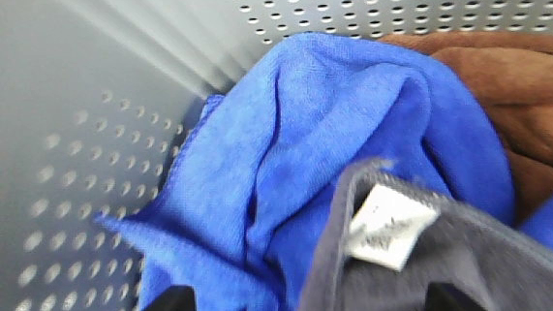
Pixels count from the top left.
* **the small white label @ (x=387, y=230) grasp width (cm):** 2.4
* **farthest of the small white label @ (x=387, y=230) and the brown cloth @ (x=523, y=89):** brown cloth
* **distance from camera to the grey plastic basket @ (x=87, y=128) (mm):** 163
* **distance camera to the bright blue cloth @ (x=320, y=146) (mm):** 194
